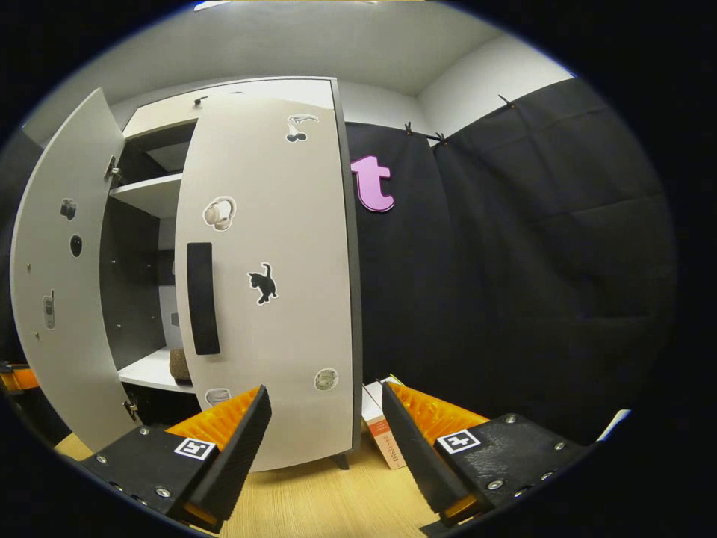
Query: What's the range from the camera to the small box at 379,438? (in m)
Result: ~0.369 m.
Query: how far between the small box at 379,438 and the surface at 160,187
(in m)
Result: ~0.771 m.
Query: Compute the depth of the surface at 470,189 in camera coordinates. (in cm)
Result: ~106.7 cm.
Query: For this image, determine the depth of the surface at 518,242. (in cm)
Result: ~83.9 cm.
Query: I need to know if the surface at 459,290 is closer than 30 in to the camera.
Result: No.
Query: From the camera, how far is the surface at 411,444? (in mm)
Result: ~80 mm.
